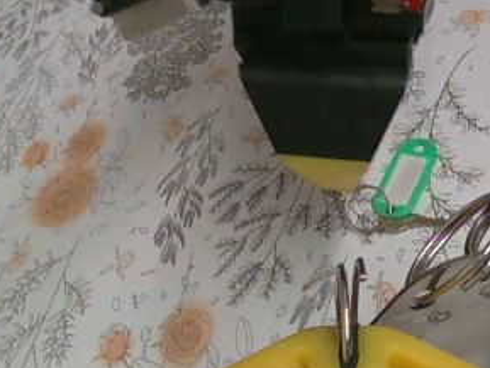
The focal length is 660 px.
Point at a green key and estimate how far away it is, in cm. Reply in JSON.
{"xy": [406, 180], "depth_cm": 32.8}
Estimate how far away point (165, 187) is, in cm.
37.9
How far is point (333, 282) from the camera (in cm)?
30.4
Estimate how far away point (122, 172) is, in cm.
40.0
